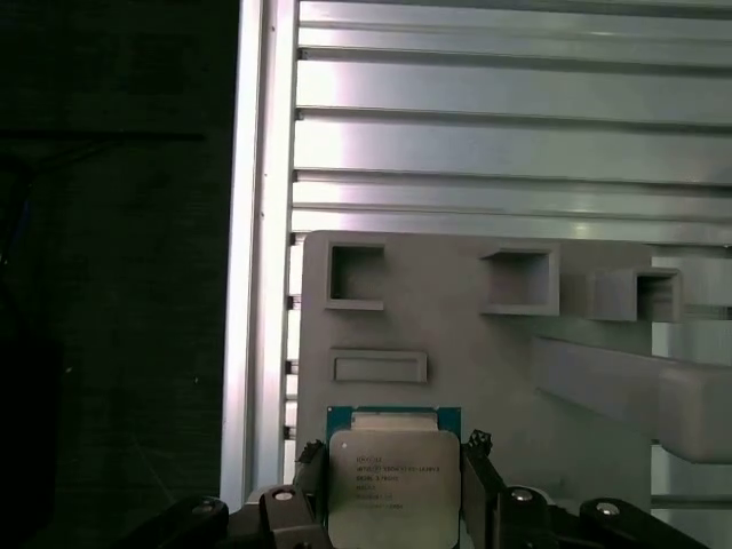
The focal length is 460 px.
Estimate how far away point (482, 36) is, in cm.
29.3
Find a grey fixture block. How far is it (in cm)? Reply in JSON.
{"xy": [390, 366], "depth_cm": 26.4}
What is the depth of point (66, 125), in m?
1.14
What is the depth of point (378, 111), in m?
0.29
